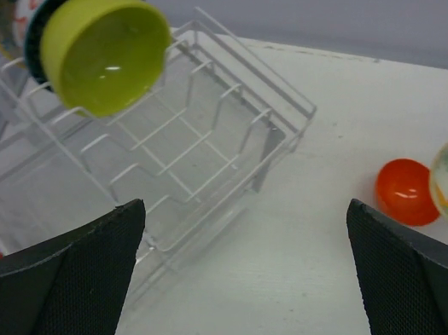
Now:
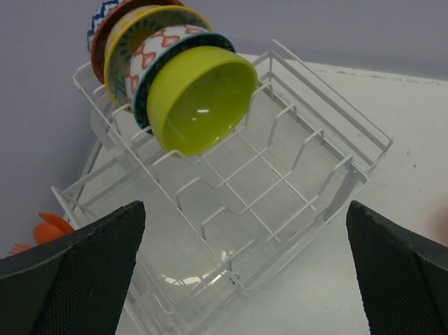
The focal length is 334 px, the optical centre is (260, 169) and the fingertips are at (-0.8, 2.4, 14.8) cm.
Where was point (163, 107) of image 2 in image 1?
[57, 52]
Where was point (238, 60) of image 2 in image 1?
[144, 6]
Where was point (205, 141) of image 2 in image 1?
[117, 102]
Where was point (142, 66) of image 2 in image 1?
[29, 6]
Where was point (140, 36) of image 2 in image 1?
out of view
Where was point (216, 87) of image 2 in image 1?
[126, 41]
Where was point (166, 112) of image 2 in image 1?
[62, 58]
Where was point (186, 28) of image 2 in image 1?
out of view
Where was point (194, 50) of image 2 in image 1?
out of view
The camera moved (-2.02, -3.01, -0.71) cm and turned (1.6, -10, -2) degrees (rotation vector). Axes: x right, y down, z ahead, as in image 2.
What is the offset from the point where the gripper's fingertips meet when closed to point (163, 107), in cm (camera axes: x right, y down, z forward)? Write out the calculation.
Match in image 1: (57, 52)
Lens distortion: small
Corrected for the turn = (57, 52) rotated by (-1.6, 10, 2) degrees = (135, 66)
Shift in y = 66 − 107 = -41 px
Pixels from centre = 66 − 169 = -103 px
Depth = (focal length × move down − pixels from centre × move ahead) ÷ shift = (334 × (-3.01) − (-103) × (-0.71)) ÷ (-41) = (-1005.34 − 73.13) ÷ (-41) = -1078.47 ÷ (-41) = 26.3 cm
Right of the camera = (x − centre x) × depth ÷ focal length = (163 − 260) × 26.3 ÷ 334 = -7.6 cm
Down from the camera = (y − centre y) × depth ÷ focal length = (107 − 169) × 26.3 ÷ 334 = -4.9 cm
Offset = (right, down, depth) − fingertips = (-7.6, -4.9, 26.3) − (-0.8, 2.4, 14.8) = (-6.8, -7.3, 11.5) cm
Between the fingers? no
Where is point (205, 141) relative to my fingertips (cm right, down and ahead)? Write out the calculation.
Match in image 1: (117, 102)
Lens distortion: small
Corrected for the turn = (117, 102) rotated by (-1.6, 10, 2) degrees = (184, 111)
Shift in y = 111 − 141 = -30 px
Pixels from centre = 111 − 169 = -58 px
Depth = (focal length × move down − pixels from centre × move ahead) ÷ shift = (334 × (-3.01) − (-58) × (-0.71)) ÷ (-30) = (-1005.34 − 41.18) ÷ (-30) = -1046.52 ÷ (-30) = 34.9 cm
Right of the camera = (x − centre x) × depth ÷ focal length = (205 − 260) × 34.9 ÷ 334 = -5.7 cm
Down from the camera = (y − centre y) × depth ÷ focal length = (141 − 169) × 34.9 ÷ 334 = -2.9 cm
Offset = (right, down, depth) − fingertips = (-5.7, -2.9, 34.9) − (-0.8, 2.4, 14.8) = (-4.9, -5.3, 20.1) cm
Between the fingers? no
